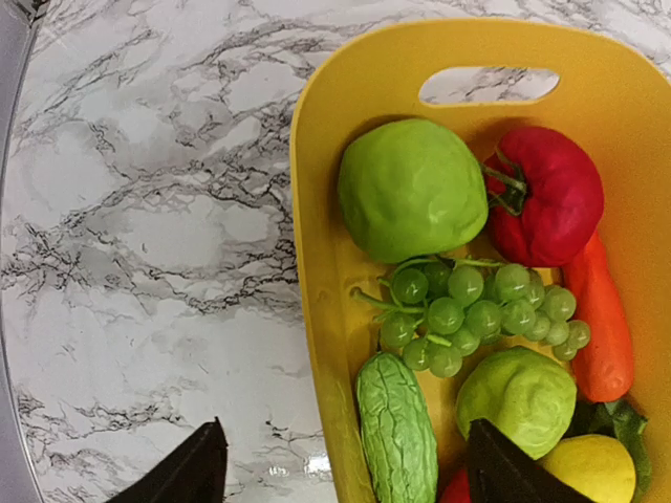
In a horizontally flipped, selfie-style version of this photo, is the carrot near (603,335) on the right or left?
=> left
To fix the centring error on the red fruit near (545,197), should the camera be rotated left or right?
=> right
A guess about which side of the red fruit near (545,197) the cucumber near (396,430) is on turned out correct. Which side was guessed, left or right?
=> left
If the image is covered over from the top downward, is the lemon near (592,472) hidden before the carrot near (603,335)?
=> no
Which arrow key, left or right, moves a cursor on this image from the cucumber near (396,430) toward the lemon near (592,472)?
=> right
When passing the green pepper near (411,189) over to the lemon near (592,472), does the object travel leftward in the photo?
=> no
